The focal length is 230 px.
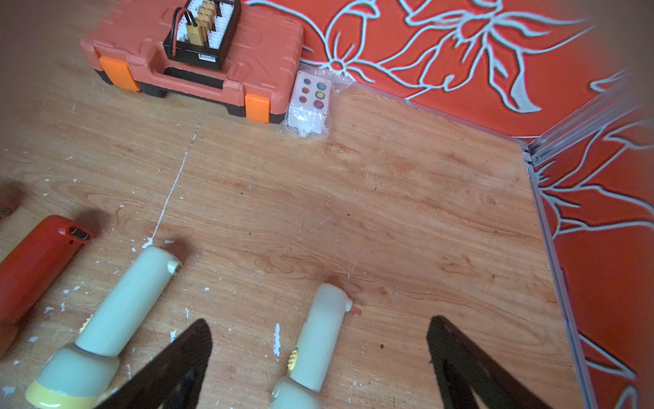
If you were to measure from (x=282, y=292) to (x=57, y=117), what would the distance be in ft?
1.21

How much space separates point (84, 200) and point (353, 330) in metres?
0.34

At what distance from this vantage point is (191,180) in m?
0.30

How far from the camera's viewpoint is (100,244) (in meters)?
0.25

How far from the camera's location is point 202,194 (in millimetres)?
298

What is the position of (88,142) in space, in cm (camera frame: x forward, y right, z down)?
(29.7, -30.2, -6.9)

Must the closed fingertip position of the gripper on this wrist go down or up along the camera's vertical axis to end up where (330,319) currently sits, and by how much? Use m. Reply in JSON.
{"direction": "down", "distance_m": 0.063}

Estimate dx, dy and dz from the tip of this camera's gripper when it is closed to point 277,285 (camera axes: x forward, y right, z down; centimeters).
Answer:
(17.3, -5.1, 4.3)

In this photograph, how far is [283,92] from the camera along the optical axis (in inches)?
12.81

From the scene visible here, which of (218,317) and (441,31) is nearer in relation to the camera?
(218,317)

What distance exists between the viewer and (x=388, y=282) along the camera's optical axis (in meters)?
0.29

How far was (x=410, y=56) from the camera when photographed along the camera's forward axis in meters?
0.43

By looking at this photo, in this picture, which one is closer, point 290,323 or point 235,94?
point 290,323

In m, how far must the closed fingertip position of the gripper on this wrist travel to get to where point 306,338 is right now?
0.15

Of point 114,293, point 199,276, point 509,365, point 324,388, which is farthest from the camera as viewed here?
point 509,365

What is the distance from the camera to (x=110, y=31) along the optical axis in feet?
1.01

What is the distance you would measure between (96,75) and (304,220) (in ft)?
1.23

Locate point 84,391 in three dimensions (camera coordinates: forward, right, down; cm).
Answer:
(17.4, -18.0, 13.7)

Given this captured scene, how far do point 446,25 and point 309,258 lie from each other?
0.42 m

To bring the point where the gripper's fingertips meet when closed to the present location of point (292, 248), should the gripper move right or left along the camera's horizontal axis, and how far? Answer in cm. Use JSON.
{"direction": "left", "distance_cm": 3.5}

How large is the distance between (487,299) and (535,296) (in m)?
0.08

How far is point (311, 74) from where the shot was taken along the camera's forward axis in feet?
1.27

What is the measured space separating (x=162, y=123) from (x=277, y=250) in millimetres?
242

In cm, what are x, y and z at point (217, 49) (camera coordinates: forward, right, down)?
(30.4, -13.6, -18.5)

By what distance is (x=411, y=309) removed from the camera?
0.938 feet

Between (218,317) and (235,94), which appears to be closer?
(218,317)

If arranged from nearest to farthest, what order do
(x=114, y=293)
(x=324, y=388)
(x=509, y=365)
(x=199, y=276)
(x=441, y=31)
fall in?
(x=114, y=293)
(x=324, y=388)
(x=199, y=276)
(x=509, y=365)
(x=441, y=31)
